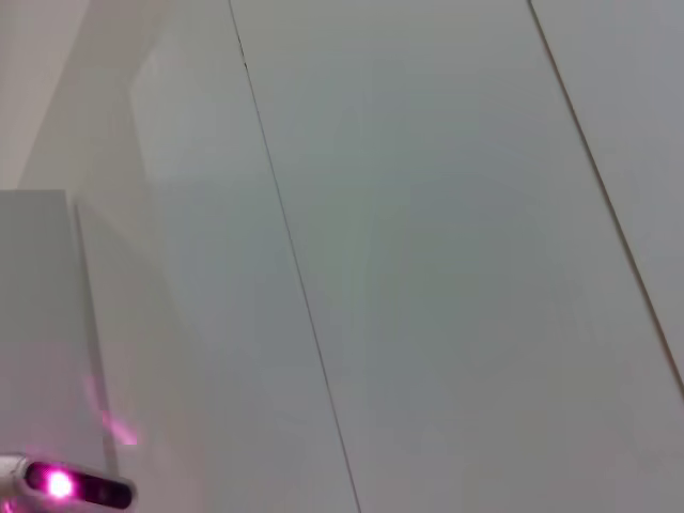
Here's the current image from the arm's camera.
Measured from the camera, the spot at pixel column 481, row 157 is 51 cm away.
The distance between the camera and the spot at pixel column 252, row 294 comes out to 81 cm.
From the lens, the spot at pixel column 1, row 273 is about 131 cm away.
